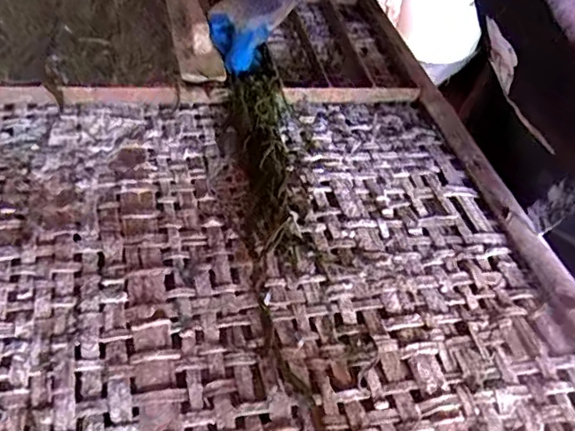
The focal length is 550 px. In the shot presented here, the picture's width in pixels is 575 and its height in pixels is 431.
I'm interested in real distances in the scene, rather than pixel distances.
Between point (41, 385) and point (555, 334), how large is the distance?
40.6 centimetres

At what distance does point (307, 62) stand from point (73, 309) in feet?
1.413

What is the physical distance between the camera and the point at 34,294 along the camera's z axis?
0.415m

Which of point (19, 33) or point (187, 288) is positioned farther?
point (19, 33)

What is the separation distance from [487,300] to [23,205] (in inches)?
16.28

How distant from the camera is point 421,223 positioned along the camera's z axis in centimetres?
53.9

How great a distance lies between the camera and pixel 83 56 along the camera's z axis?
58.6cm

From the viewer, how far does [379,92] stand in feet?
2.204

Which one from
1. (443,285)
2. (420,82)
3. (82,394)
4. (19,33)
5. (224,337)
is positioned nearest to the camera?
(82,394)

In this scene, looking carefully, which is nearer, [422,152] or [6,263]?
[6,263]

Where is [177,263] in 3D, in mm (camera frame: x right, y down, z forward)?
(-91, 40, 453)

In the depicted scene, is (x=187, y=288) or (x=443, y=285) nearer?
(x=187, y=288)

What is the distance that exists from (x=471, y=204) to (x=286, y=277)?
0.753ft

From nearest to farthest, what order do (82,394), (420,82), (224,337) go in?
(82,394)
(224,337)
(420,82)

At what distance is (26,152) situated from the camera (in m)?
0.527

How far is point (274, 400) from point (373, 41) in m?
0.556

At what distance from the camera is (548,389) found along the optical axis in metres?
0.432

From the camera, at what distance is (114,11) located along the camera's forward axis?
641 millimetres

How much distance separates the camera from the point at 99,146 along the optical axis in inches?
21.45

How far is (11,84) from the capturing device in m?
0.543

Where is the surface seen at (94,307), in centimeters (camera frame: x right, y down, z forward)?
(-14.5, 6.9, 41.4)

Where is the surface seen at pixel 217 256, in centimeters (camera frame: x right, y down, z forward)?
(-5.9, 3.5, 46.6)

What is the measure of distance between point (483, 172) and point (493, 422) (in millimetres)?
283
